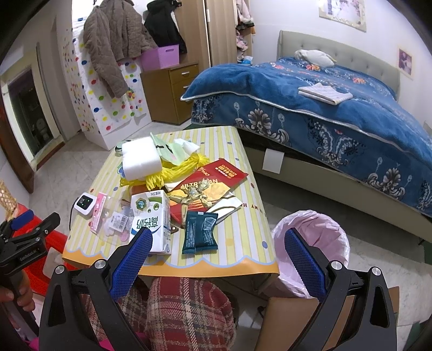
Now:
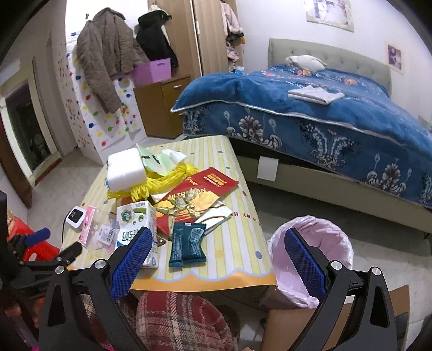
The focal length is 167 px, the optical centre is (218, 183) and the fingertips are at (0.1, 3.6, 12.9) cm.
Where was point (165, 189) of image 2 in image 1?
[178, 178]
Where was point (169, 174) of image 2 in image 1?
[183, 163]
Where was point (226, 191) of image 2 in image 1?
[236, 183]
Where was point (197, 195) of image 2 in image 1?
[209, 185]
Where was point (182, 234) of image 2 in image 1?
[195, 222]
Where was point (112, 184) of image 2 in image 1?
[128, 172]
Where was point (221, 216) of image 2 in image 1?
[232, 206]
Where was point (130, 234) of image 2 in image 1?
[145, 222]
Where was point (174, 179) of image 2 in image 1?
[187, 169]
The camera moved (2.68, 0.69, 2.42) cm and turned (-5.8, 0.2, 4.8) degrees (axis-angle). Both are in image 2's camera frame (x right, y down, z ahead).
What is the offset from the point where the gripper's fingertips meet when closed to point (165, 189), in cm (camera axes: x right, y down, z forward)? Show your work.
In image 1: (178, 178)
Lens distortion: too large to triangulate
Depth ≈ 30.2 cm
Right of the camera ≈ -9.9 cm
Down from the camera ≈ 1.0 cm
Offset = (right, down, depth) - fingertips = (-9.9, 1.0, 30.2) - (0.1, 3.6, 12.9) = (-10.0, -2.6, 17.3) cm
Is that point where the fingertips would close? no
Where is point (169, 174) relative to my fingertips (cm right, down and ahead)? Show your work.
In image 1: (183, 163)
Lens distortion: too large to triangulate
Depth ≈ 31.9 cm
Right of the camera ≈ -9.5 cm
Down from the camera ≈ -1.9 cm
Offset = (right, down, depth) - fingertips = (-9.5, -1.9, 31.9) - (0.1, 3.6, 12.9) = (-9.6, -5.5, 19.0) cm
Is that point where the fingertips would close? no
